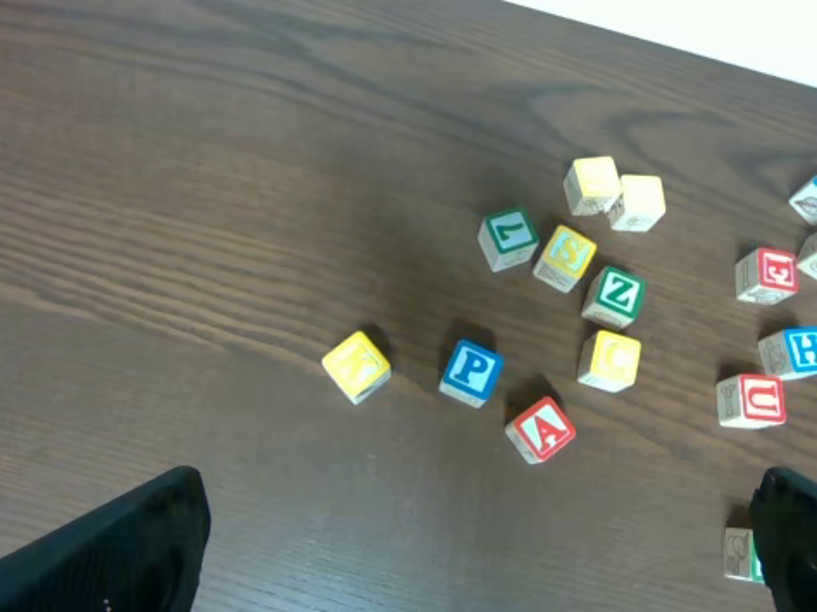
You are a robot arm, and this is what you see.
Question: left shift needed to align gripper with the yellow block seen at (569, 250)? Yes or no?
Answer: No

Question: What's the along-axis gap between the gripper tips and the yellow block seen at (569, 250), in centimetres?
Answer: Roughly 28.7 cm ahead of the tips.

